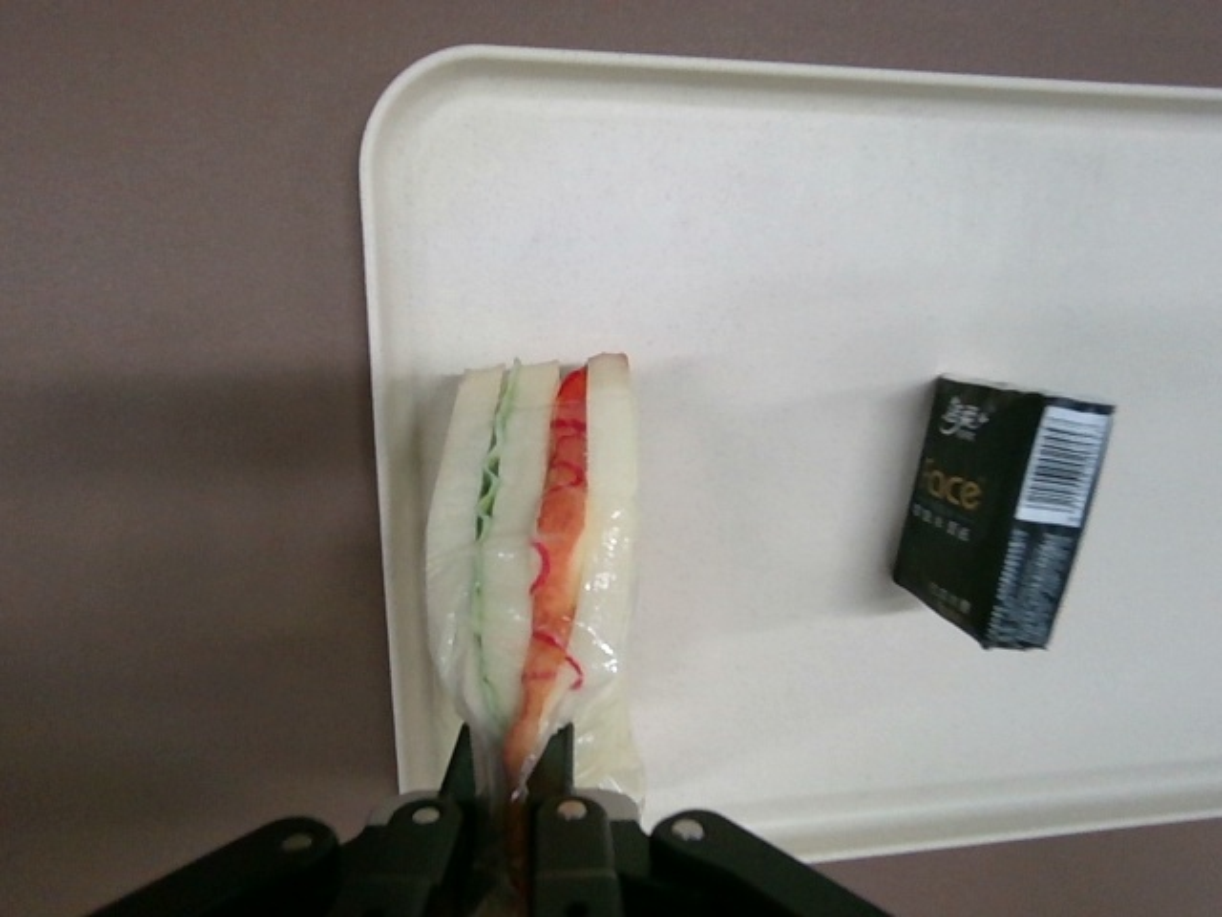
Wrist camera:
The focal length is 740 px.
In photo terms, if a rope tied to the small black box at [1007, 469] is pulled rightwards, does the small black box at [1007, 469] move toward the centre or away from the centre? away from the centre
Pulling the tray at [799, 243] toward the side edge of the photo it's closest to: right or left? right
